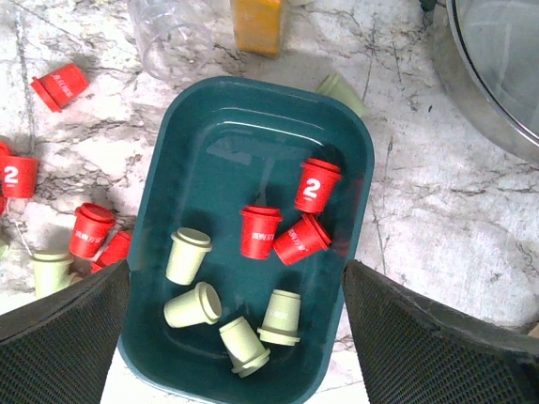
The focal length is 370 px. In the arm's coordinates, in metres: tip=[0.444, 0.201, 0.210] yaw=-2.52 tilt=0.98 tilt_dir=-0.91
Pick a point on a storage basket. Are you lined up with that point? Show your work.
Storage basket: pixel (239, 132)
Spot straight below the gripper: (248, 268)
Offset right in the image: about -0.007 m
Offset up in the image: about 0.126 m
Image right, in the arm's axes = (cos(yaw), sin(yaw)) = (cos(-2.52), sin(-2.52)) = (-0.813, -0.582)
Image up, in the arm's axes = (-sin(yaw), cos(yaw)) = (0.582, -0.813)
Move = offset right * image right + offset up * image up = -0.007 * (-0.813, -0.582) + 0.126 * (0.582, -0.813) = (0.079, -0.098) m
New position = tip + move = (0.444, 0.201) + (0.079, -0.098) = (0.523, 0.103) m
Length of the move = sqrt(0.079^2 + (-0.098)^2) = 0.126 m
Lined up (within 0.02 m)? 0.126 >= 0.02, so no
